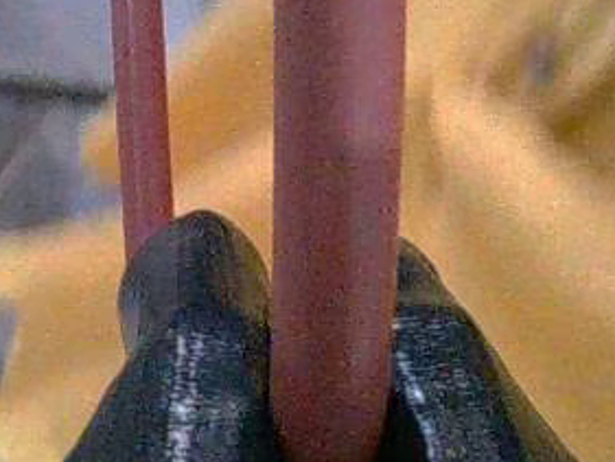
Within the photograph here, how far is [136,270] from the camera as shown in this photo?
90 mm

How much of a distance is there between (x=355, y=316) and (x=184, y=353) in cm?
1.2

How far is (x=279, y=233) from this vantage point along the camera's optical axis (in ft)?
0.203

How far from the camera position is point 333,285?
0.061 meters

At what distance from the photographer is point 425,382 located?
0.065 meters

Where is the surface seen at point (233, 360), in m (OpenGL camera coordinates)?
(-0.005, -0.009, -0.064)

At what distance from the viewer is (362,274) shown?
0.061 metres

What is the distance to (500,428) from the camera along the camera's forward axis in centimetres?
6.2

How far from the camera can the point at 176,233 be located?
0.295ft

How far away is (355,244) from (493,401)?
1.5cm

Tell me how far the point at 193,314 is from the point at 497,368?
2.3 centimetres

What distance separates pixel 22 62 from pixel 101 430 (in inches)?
32.95

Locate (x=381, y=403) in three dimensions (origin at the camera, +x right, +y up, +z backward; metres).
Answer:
(0.005, -0.012, -0.064)

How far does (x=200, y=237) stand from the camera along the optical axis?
85mm

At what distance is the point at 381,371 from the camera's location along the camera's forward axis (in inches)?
2.51

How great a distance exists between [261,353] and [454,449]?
1.5 centimetres

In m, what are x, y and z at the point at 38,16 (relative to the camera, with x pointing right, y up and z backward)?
(-0.269, 0.214, -0.858)
